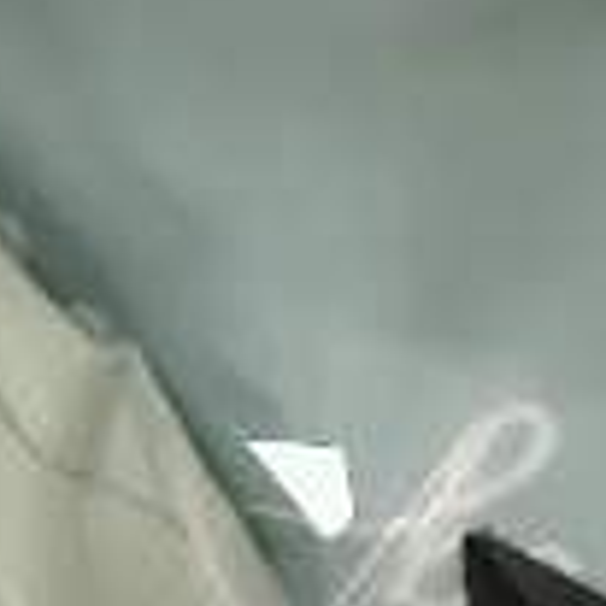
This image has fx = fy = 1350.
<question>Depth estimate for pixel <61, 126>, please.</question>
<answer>Depth: 21 centimetres.</answer>
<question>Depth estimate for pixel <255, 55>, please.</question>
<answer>Depth: 19 centimetres.</answer>
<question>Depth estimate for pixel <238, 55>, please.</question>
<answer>Depth: 19 centimetres.</answer>
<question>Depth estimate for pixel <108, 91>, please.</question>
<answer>Depth: 20 centimetres.</answer>
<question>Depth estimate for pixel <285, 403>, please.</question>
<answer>Depth: 22 centimetres.</answer>
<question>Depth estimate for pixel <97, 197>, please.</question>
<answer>Depth: 22 centimetres.</answer>
